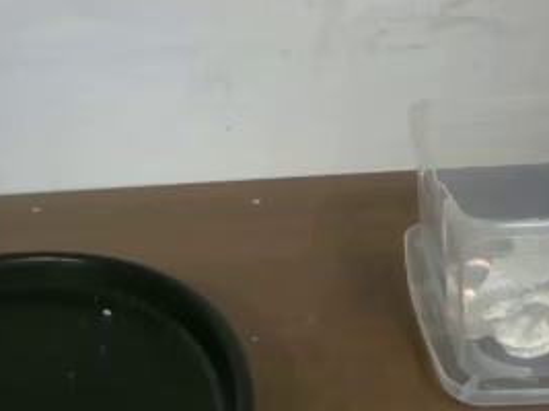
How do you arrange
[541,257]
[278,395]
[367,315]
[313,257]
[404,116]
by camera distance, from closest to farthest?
1. [541,257]
2. [278,395]
3. [367,315]
4. [313,257]
5. [404,116]

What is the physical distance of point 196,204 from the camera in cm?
59.7

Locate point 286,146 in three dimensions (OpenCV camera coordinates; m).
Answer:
(0.012, -0.053, 0.617)

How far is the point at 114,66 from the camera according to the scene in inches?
23.39

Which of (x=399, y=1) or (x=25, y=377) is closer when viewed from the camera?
(x=25, y=377)

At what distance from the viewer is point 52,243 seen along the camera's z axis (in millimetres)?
551

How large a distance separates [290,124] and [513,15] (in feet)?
0.680

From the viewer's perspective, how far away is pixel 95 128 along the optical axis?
2.032 feet

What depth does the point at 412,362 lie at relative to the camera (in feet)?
1.226

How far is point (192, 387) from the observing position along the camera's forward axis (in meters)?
0.368

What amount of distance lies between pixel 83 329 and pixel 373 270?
200 mm

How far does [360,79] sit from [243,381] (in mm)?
326

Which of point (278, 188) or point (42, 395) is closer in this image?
point (42, 395)

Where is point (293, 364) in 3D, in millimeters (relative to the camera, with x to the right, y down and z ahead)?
(11, 93, 384)

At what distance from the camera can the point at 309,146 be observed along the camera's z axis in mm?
615

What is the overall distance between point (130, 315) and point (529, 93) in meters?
0.387

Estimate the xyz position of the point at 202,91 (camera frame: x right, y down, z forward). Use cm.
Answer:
(-6.2, -9.9, 59.8)

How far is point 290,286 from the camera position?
459 mm

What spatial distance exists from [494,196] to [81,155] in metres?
0.377

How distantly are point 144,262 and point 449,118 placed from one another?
247 mm

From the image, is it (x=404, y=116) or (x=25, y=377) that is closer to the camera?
(x=25, y=377)

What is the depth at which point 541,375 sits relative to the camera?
335mm

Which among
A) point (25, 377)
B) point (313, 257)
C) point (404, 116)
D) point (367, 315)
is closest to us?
point (25, 377)
